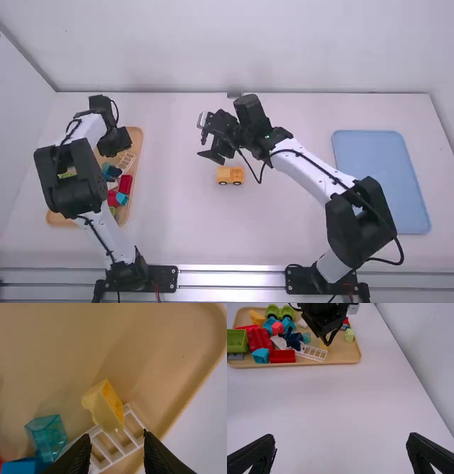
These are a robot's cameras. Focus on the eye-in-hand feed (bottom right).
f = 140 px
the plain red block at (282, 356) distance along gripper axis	29.9 cm.
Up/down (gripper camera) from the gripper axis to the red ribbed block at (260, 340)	Up.
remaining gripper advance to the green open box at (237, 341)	31.5 cm.
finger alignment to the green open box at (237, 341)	27.8 cm to the left, then 3.0 cm up.
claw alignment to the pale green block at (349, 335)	2.6 cm to the right, then 3.5 cm up.
